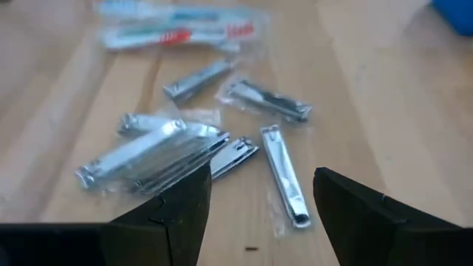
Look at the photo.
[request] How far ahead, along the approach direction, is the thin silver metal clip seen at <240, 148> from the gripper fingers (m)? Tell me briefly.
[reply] Approx. 0.067 m.
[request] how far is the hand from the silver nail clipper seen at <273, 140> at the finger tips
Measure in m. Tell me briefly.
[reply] 0.076 m in a straight line.
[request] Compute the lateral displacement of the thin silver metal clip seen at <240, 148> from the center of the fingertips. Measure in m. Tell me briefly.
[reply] Should be 0.009 m to the left.
